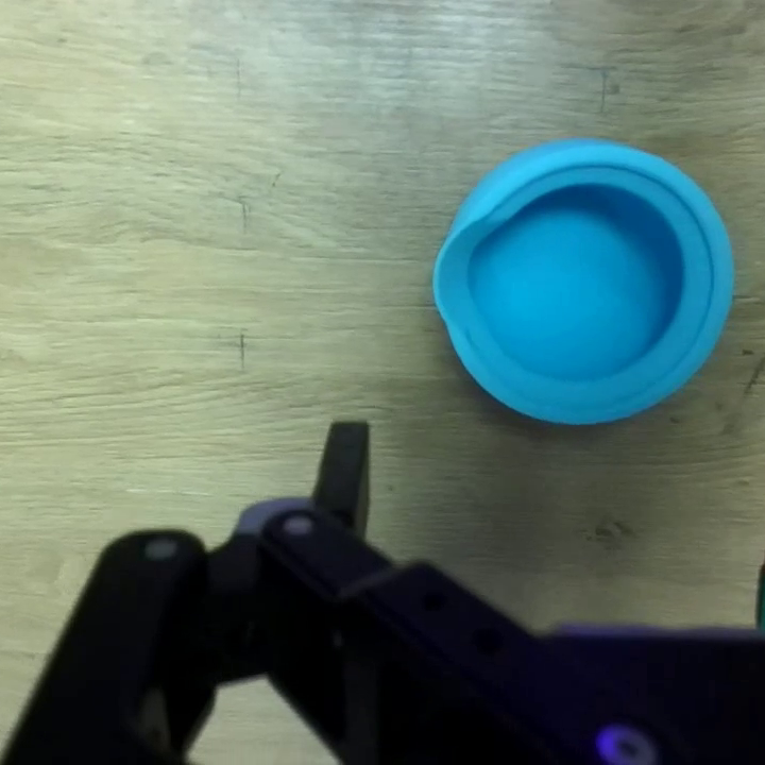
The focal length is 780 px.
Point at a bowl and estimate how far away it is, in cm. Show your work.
Location: (585, 269)
Endpoints: (453, 220), (714, 344)
Span in the image = sqrt((714 - 453)^2 + (344 - 220)^2) = 289 px
True span: about 10.2 cm
Depth = focal length * true span / span in the image = 780 * 10.2 / 289 = 27.5 cm
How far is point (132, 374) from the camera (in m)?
0.366
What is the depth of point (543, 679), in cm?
7.7
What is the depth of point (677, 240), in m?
0.265
